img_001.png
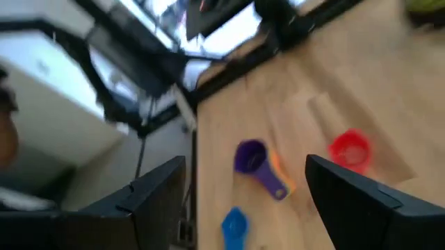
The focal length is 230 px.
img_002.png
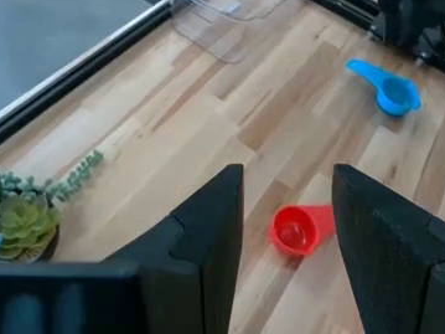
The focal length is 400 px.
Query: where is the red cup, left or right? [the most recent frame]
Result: Right
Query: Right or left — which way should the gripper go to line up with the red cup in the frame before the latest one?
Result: Right
